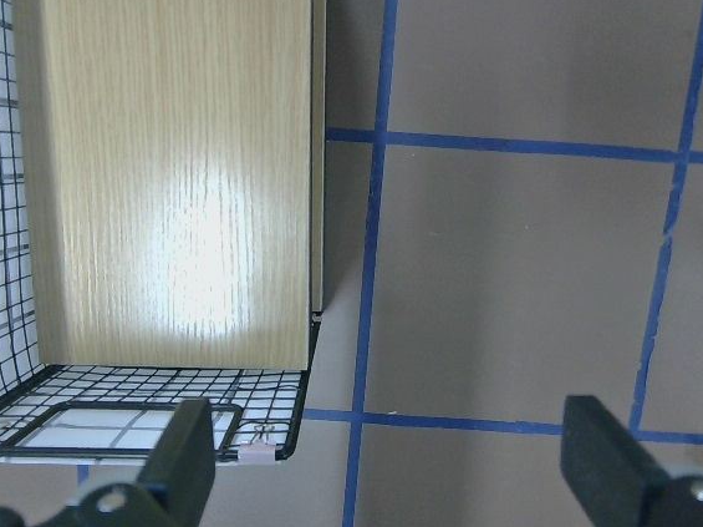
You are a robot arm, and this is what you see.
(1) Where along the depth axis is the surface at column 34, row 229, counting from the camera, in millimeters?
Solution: 406
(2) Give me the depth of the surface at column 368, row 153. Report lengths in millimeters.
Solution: 465
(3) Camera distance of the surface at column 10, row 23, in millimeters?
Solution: 418
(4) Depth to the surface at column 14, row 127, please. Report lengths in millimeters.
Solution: 427
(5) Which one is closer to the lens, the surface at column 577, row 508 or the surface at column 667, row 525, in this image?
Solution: surface at column 667, row 525
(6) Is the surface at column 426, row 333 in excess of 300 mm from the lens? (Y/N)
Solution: Y.
